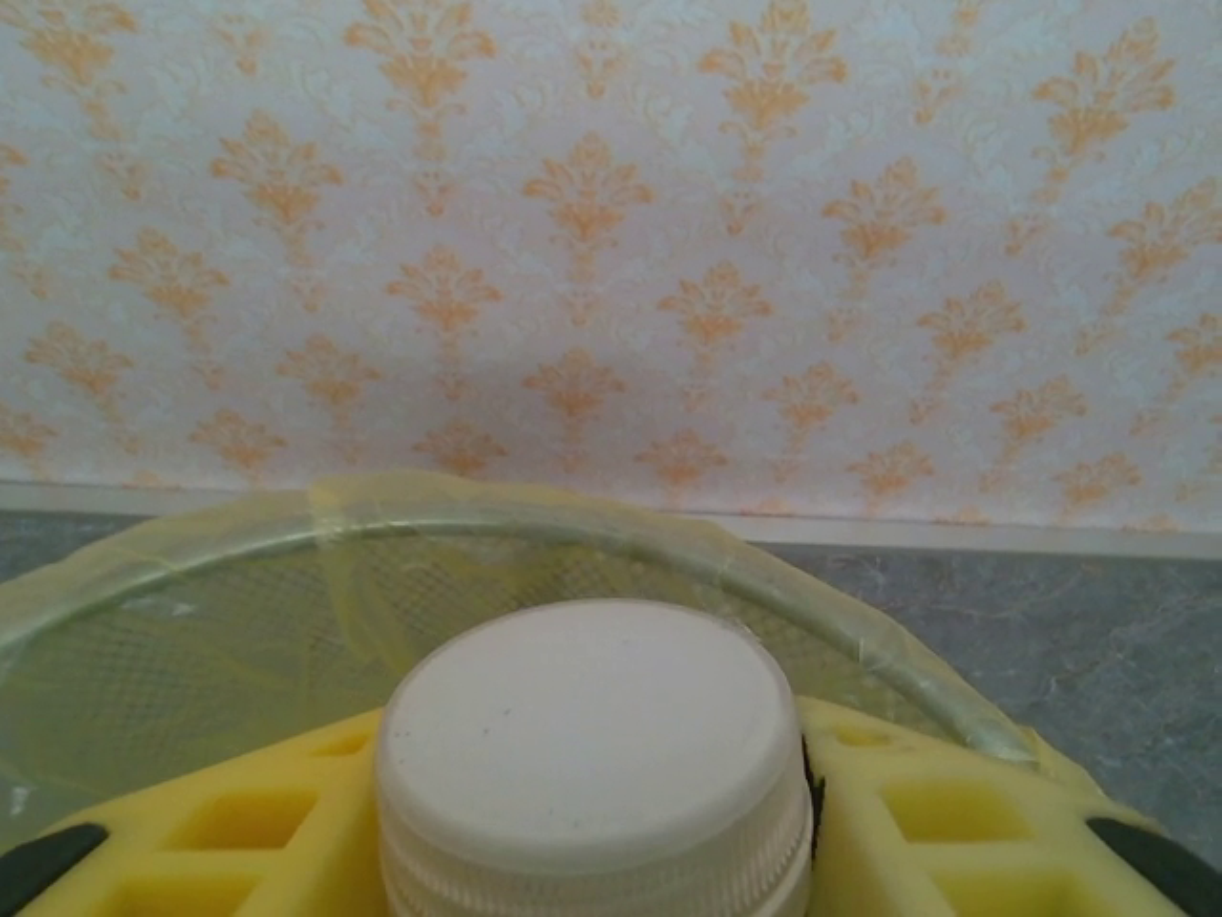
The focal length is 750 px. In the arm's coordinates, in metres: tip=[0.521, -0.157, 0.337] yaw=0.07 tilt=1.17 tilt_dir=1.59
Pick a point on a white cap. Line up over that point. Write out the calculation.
White cap: pixel (590, 755)
Going straight down, the gripper lands at: (611, 738)
Error right in the picture ≈ -0.005 m
Error up in the picture ≈ -0.011 m
Picture right, in the arm's axes = (cos(yaw), sin(yaw)) = (cos(0.07), sin(0.07)) = (0.998, 0.070)
Picture up, in the arm's axes = (-sin(yaw), cos(yaw)) = (-0.070, 0.998)
Move = error right × picture right + error up × picture up = -0.005 × (0.998, 0.070) + (-0.011) × (-0.070, 0.998) = (-0.004, -0.011) m
New position = tip + move = (0.521, -0.157) + (-0.004, -0.011) = (0.517, -0.168) m
Distance to move = √((-0.004)² + (-0.011)²) = 0.012 m
Lined up already (within 0.02 m)? 0.012 < 0.02, so yes
